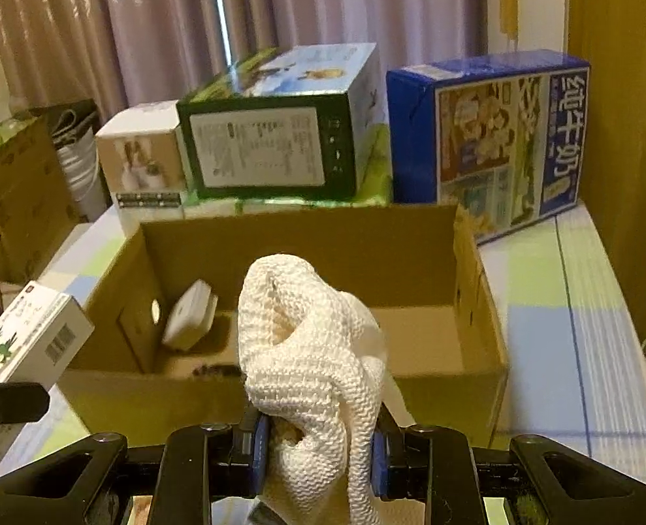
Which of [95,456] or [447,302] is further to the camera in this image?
[447,302]

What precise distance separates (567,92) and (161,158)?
0.54m

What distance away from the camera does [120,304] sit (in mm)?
445

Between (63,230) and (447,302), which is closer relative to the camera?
(447,302)

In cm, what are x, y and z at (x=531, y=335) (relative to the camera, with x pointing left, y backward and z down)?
(-22.2, -48.5, 7.6)

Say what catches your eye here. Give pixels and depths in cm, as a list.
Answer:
- white knitted pouch (311, 360): 11.6 cm

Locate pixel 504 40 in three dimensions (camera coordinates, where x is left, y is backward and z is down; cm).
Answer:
(-43.2, -102.6, -53.5)

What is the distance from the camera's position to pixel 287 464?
0.365 ft

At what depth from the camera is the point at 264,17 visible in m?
1.40

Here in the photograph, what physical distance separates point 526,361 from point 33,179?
55.21 inches

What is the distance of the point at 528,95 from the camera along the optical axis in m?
0.53

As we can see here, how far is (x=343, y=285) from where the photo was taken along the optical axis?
0.53 meters

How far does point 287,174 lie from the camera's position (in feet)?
1.82

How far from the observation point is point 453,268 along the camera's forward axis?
0.50 meters

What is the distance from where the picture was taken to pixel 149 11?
1439 mm

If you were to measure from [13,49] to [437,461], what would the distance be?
7.163 feet

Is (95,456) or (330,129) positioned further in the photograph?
(330,129)

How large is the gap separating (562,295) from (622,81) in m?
0.36
